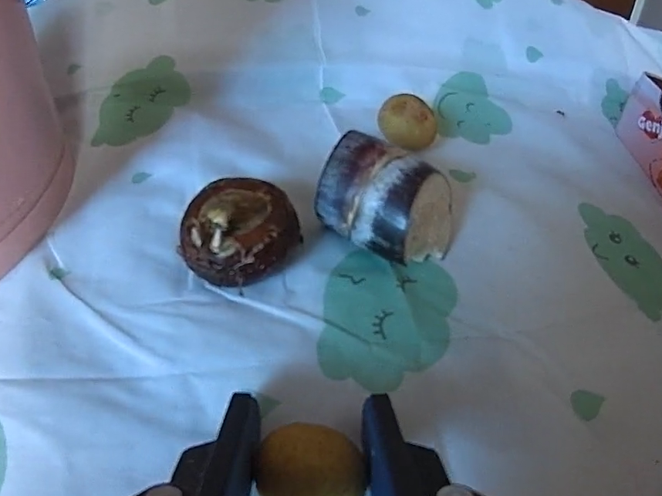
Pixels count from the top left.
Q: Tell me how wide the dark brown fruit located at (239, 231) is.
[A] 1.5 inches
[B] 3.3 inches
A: A
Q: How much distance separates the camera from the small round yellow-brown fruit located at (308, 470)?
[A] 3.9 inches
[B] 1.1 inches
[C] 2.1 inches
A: A
